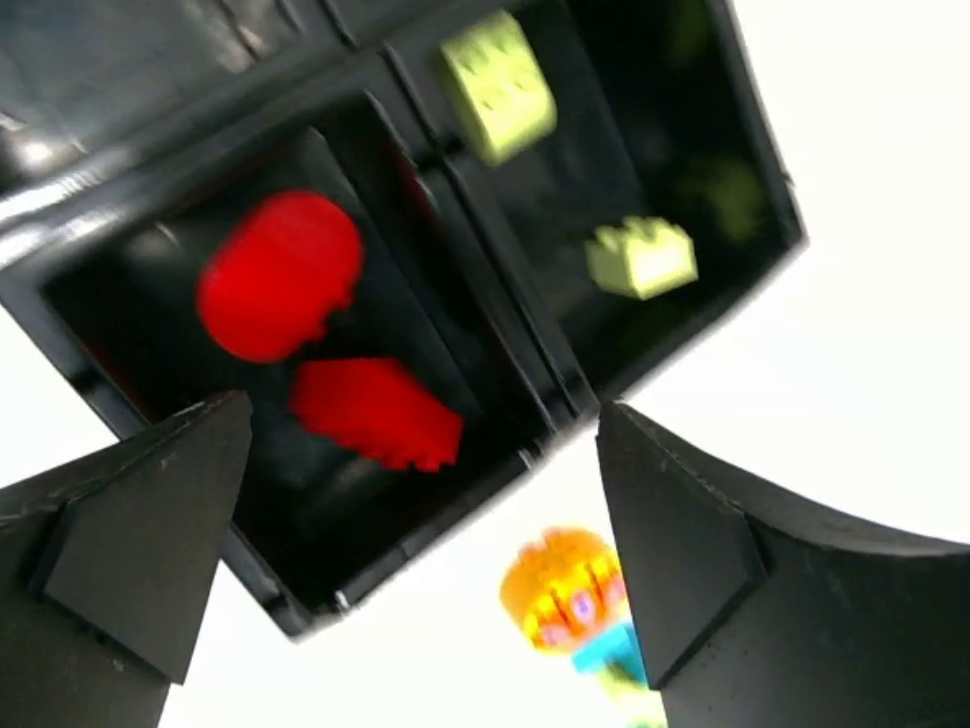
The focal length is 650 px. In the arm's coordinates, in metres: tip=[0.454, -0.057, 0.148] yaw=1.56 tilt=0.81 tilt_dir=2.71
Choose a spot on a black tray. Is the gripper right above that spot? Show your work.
Black tray: pixel (495, 336)
Where the gripper would land: (311, 334)
Offset right in the image: about 0.047 m
Offset up in the image: about 0.008 m
Image right, in the arm's axes = (cos(yaw), sin(yaw)) = (cos(1.56), sin(1.56)) = (0.011, 1.000)
Image up, in the arm's axes = (-sin(yaw), cos(yaw)) = (-1.000, 0.011)
Move = offset right * image right + offset up * image up = 0.047 * (0.011, 1.000) + 0.008 * (-1.000, 0.011) = (-0.007, 0.047) m
Goal = tip + move = (0.454, -0.057) + (-0.007, 0.047) = (0.447, -0.010) m
Distance to move = sqrt((-0.007)^2 + 0.047^2) = 0.048 m
Lined up (within 0.02 m)? 0.048 >= 0.02, so no
